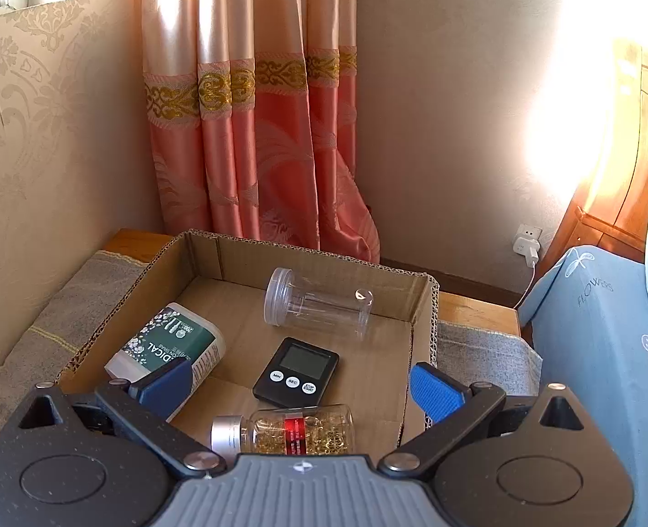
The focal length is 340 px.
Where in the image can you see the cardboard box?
(419, 332)

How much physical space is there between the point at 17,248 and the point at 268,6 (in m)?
0.50

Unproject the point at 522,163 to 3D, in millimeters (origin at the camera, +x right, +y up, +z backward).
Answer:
(594, 303, -858)

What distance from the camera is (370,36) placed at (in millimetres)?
749

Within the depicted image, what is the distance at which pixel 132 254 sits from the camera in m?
0.40

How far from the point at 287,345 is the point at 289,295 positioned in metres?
0.04

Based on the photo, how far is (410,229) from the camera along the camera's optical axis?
1079 mm

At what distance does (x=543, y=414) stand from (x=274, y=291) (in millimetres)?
246

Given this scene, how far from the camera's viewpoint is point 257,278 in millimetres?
347

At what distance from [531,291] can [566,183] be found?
1.199 ft

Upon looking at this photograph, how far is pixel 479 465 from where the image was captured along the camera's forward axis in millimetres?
51

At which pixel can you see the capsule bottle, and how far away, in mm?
(287, 430), 192 mm

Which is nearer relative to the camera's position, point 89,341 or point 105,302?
point 89,341

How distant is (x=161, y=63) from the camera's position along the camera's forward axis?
13.91 inches

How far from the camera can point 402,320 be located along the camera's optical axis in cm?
33.6

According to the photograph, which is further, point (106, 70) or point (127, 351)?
point (106, 70)

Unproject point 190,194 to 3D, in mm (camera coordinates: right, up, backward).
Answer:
(-203, 108, -485)

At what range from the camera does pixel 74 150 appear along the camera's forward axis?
0.33m
